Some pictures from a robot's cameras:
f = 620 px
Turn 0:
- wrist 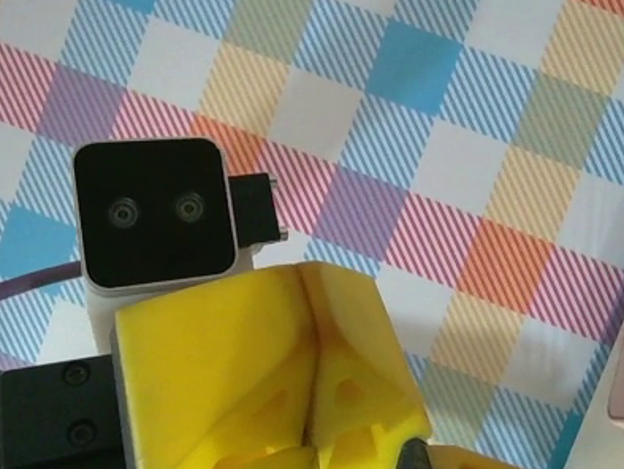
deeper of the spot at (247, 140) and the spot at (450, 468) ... the spot at (247, 140)
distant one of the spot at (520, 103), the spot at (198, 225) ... the spot at (520, 103)
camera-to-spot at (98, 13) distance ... 74.3cm
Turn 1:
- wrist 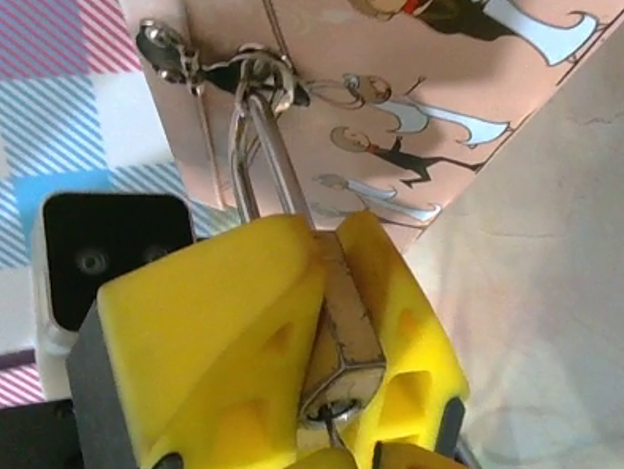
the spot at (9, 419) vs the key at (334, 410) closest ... the key at (334, 410)
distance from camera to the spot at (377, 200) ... 18.0cm
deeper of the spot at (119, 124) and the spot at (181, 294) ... the spot at (119, 124)
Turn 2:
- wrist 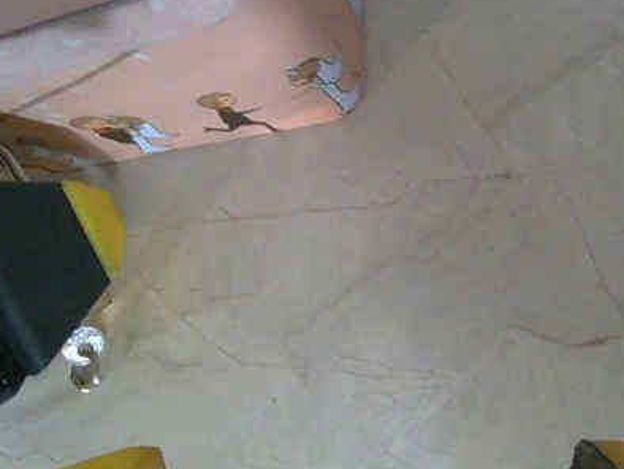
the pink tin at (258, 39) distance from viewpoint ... 16.1cm
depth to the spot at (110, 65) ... 17.0cm
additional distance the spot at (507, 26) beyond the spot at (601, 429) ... 3.4cm
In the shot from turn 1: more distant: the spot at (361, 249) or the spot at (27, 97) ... the spot at (27, 97)
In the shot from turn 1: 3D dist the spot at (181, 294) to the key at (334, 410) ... 3.0cm
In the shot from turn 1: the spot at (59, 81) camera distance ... 58.8cm
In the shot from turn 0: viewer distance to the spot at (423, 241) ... 70.7cm
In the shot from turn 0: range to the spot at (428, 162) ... 70.2cm
